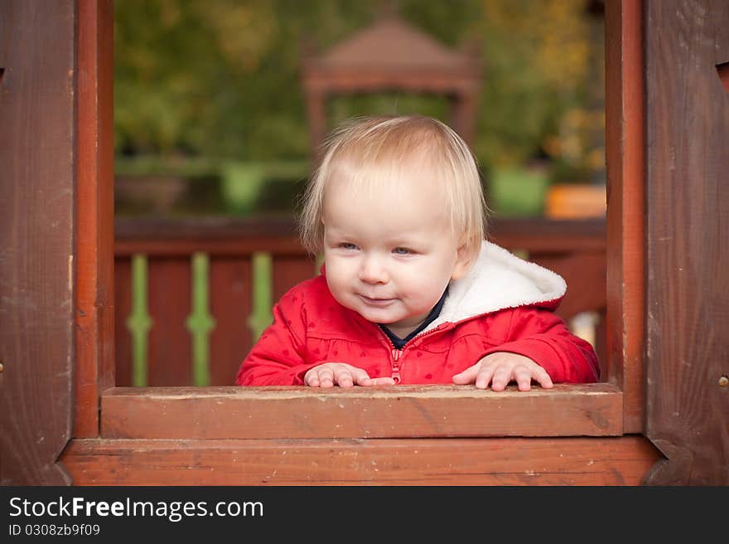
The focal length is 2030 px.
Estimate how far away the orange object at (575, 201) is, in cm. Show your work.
Edges: (545, 201), (606, 201)
Real size ≈ 39.0 cm
Size in the image = 606 − 545 = 61 px
Depth = focal length × real size / size in the image = 2030 × 39.0 / 61 = 1297.9 cm
